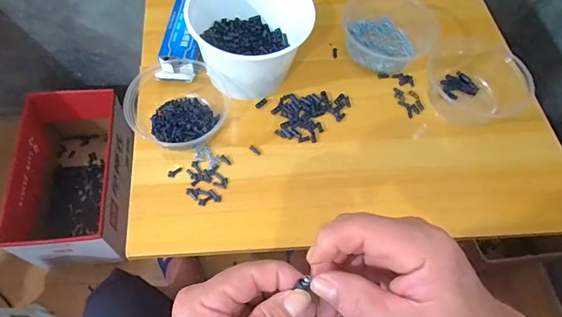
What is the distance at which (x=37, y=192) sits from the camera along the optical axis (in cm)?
86.1

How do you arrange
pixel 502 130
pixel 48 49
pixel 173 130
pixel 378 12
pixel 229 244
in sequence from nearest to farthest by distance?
pixel 229 244, pixel 173 130, pixel 502 130, pixel 378 12, pixel 48 49

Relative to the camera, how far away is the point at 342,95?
0.579 m

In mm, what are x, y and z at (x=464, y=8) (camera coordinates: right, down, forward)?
(297, -247, 670)

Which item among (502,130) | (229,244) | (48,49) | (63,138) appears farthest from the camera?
(63,138)

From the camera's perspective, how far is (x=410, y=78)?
1.979ft

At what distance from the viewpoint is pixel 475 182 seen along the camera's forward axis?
0.554m

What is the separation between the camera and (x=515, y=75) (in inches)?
22.30

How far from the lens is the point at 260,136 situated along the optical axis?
1.749ft

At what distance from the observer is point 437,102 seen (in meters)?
0.581

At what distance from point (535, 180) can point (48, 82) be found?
1084 mm

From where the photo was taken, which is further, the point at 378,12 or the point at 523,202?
the point at 378,12

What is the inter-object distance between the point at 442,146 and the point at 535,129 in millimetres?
127

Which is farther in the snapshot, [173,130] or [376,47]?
[376,47]

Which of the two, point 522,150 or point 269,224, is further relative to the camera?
point 522,150

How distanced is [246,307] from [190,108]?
0.347 metres

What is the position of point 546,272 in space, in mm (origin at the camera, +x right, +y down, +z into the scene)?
(626, 272, 996)

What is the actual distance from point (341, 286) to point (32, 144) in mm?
901

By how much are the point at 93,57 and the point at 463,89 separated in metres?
0.823

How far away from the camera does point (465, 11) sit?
668mm

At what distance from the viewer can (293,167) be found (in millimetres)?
513

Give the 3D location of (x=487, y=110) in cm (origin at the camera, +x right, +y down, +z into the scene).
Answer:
(28.6, -6.7, 57.7)

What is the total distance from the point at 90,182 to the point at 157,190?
0.627m
